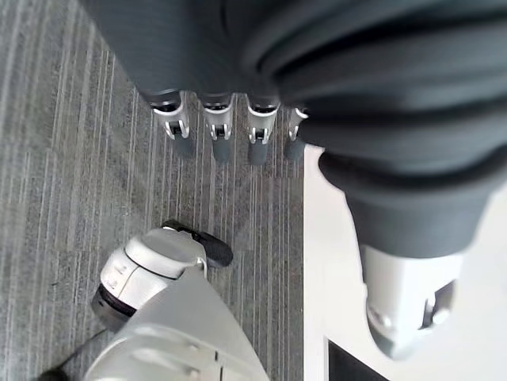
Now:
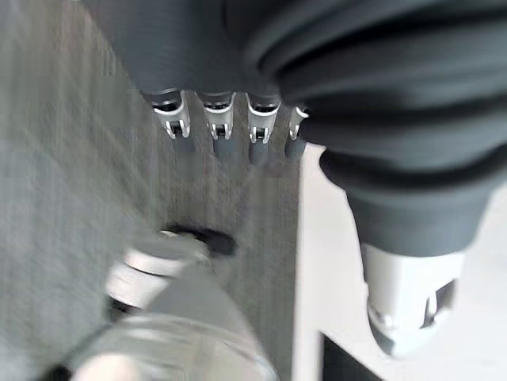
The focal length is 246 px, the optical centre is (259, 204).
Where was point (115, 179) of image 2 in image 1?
[112, 173]
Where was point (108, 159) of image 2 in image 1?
[106, 152]
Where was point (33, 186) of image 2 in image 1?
[28, 178]
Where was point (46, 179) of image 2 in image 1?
[42, 171]
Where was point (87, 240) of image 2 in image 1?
[81, 235]
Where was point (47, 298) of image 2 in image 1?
[36, 294]
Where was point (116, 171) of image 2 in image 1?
[114, 164]
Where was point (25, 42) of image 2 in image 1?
[29, 34]
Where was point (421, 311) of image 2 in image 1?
on the gripper
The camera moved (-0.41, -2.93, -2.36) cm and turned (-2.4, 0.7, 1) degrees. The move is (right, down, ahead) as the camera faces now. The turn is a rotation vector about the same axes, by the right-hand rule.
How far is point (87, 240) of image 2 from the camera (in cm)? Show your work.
Match in image 1: (81, 235)
Lens distortion: small
Corrected for the turn = (81, 235) rotated by (2.4, -0.7, -1) degrees = (78, 228)
Disparity in y = 228 - 240 = -12 px
Pixels from centre = 228 - 204 = 24 px
Depth = (focal length * move down - pixels from centre * move ahead) / disparity = (246 * (-2.93) - 24 * (-2.36)) / (-12) = (-720.78 - (-56.64)) / (-12) = -664.14 / (-12) = 55.3 cm
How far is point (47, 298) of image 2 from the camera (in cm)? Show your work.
Match in image 1: (36, 294)
Lens distortion: small
Corrected for the turn = (36, 294) rotated by (2.4, -0.7, -1) degrees = (35, 287)
Disparity in x = 35 - 47 = -12 px
Pixels from centre = 35 - 259 = -224 px
Depth = (focal length * move right - pixels from centre * move ahead) / disparity = (246 * (-0.41) - (-224) * (-2.36)) / (-12) = (-100.86 - 528.64) / (-12) = -629.5 / (-12) = 52.5 cm
